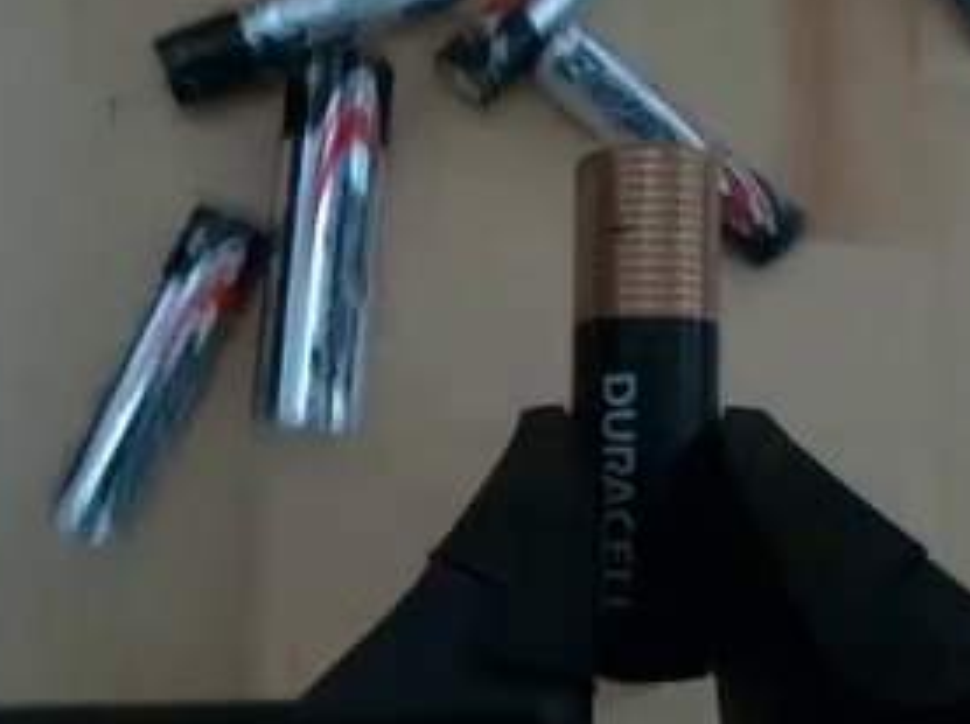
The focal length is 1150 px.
Can the hand, opened 3 centimeters, get around the copper-and-black battery near column 642, row 382?
(A) No (B) Yes
Answer: (B)
Roughly how long would you say the copper-and-black battery near column 642, row 382 is?
(A) 5 centimeters (B) 18 centimeters (C) 9 centimeters
Answer: (A)
